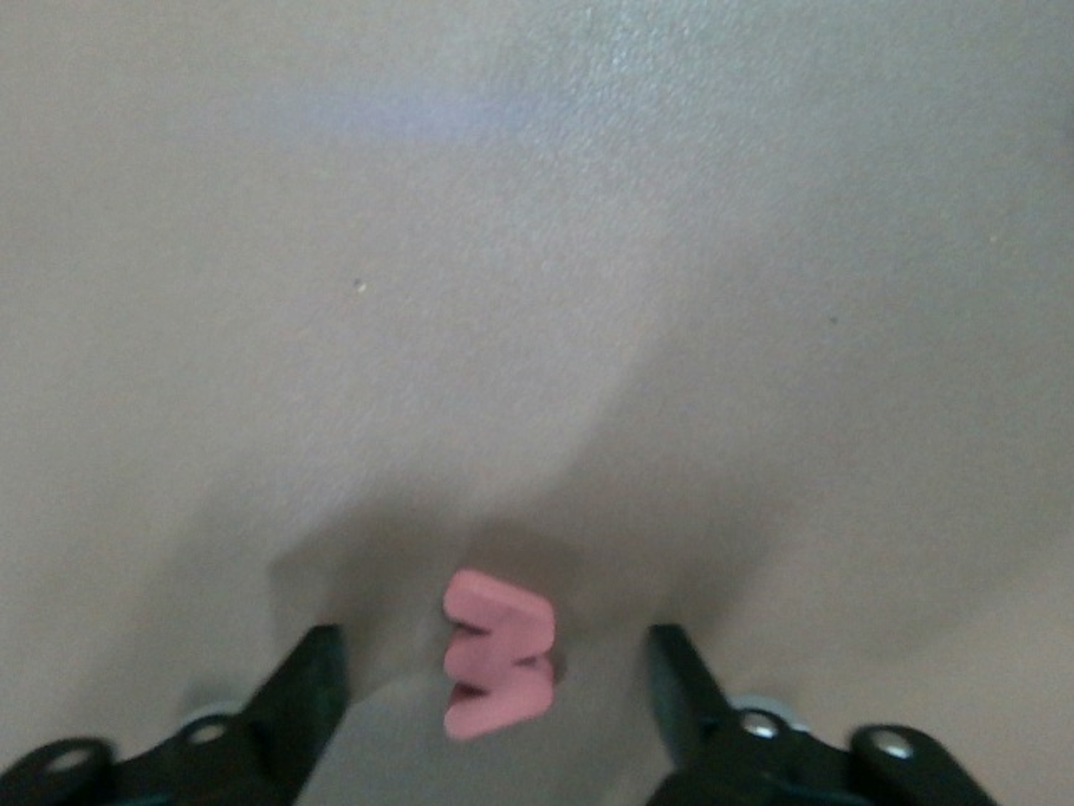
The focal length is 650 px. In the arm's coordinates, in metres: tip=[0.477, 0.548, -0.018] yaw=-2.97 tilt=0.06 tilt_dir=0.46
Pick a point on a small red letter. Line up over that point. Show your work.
Small red letter: pixel (499, 655)
Where the gripper would land: (498, 642)
Error right in the picture ≈ 0.004 m
Error up in the picture ≈ 0.010 m
Picture right, in the arm's axes = (cos(yaw), sin(yaw)) = (cos(-2.97), sin(-2.97)) = (-0.985, -0.171)
Picture up, in the arm's axes = (-sin(yaw), cos(yaw)) = (0.171, -0.985)
Move = error right × picture right + error up × picture up = 0.004 × (-0.985, -0.171) + 0.010 × (0.171, -0.985) = (-0.002, -0.011) m
Target = tip + move = (0.477, 0.548) + (-0.002, -0.011) = (0.475, 0.537) m
Length of the move = √((-0.002)² + (-0.011)²) = 0.011 m
Lined up already (within 0.02 m)? 0.011 < 0.02, so yes
